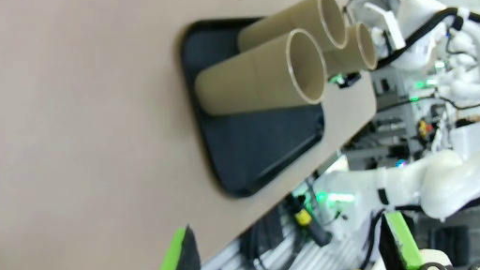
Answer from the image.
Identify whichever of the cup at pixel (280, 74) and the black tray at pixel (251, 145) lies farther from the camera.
black tray
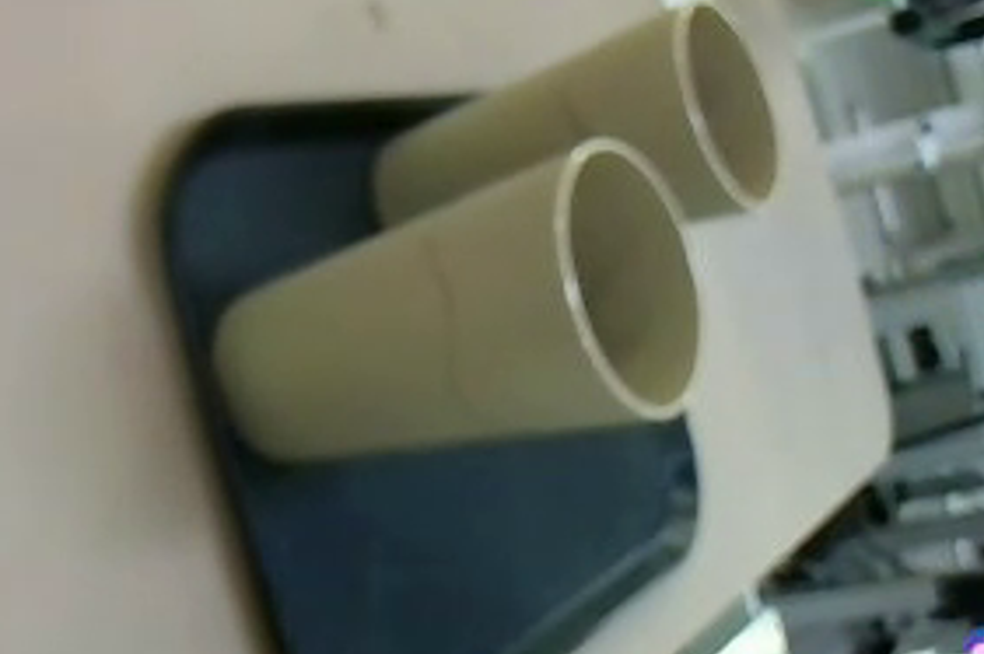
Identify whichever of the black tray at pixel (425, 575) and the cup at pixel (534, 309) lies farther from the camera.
black tray
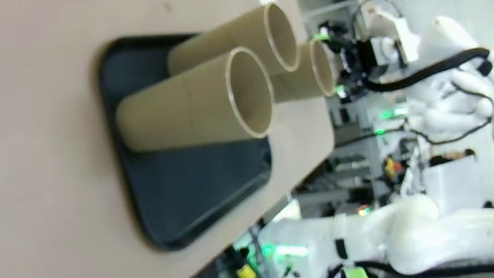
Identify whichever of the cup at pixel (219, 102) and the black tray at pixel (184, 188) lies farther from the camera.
black tray
